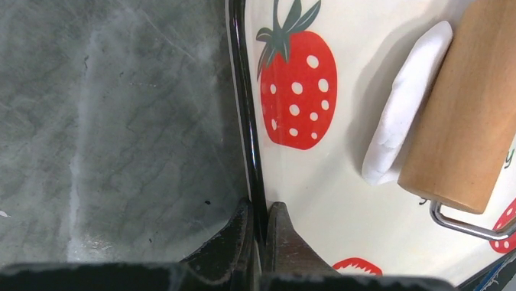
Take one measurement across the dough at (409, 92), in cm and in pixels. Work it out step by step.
True span ≈ 8.1 cm
Opposite edges: (374, 184), (436, 24)
Apparent span = √((436 − 374)² + (184 − 24)²) = 172 px
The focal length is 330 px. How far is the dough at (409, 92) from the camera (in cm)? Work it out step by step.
Distance from the camera = focal length × true span ÷ apparent span = 330 × 8.1 ÷ 172 = 15.5 cm
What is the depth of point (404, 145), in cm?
16.5
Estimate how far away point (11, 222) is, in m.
0.108
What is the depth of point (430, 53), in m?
0.147
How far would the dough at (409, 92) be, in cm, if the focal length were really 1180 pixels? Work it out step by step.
Distance from the camera = focal length × true span ÷ apparent span = 1180 × 8.1 ÷ 172 = 55.6 cm
